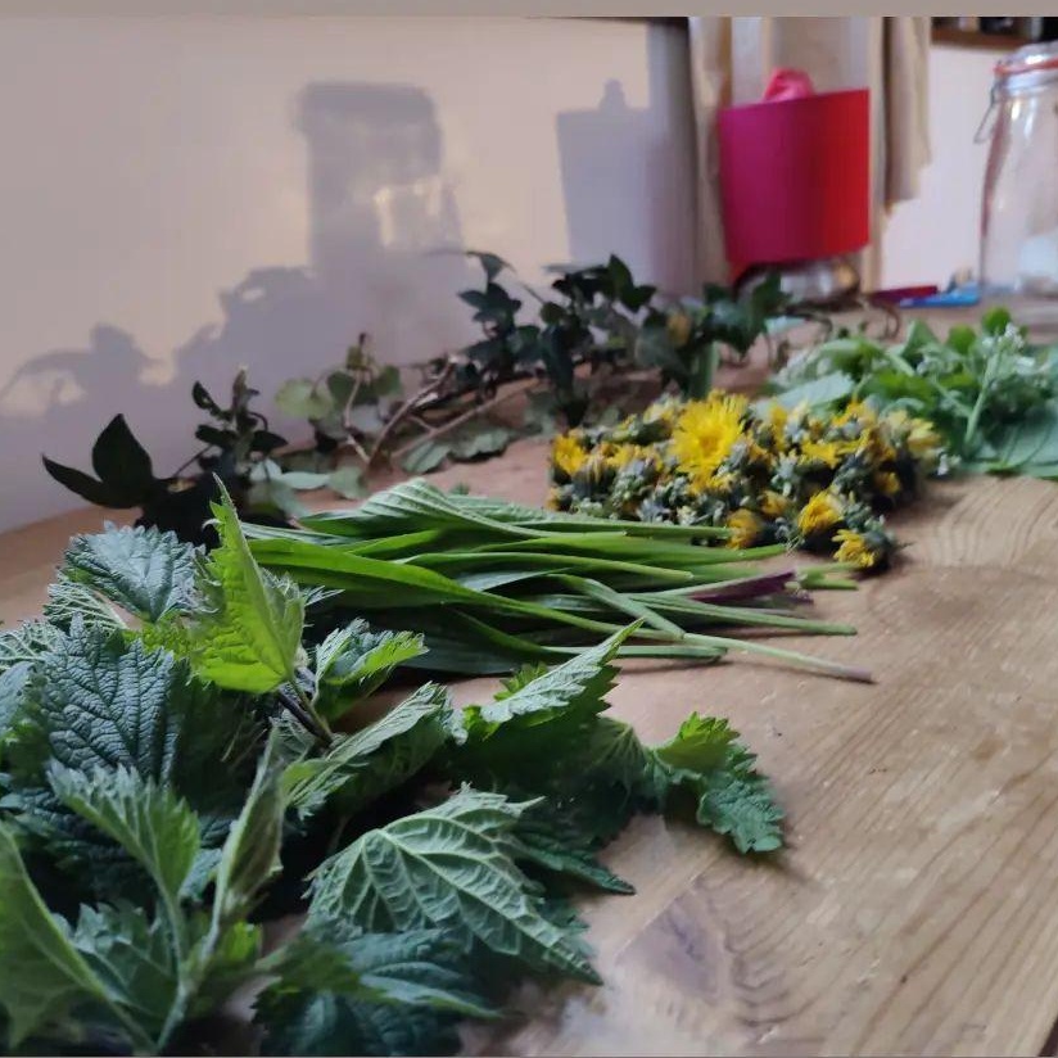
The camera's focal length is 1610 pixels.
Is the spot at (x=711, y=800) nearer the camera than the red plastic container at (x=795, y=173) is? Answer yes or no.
Yes.
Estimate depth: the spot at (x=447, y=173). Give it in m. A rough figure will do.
Approx. 1.03 m.
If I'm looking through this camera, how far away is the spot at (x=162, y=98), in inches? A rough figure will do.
Approx. 35 in.
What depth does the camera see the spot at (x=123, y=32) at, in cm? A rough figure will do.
Approx. 87 cm.
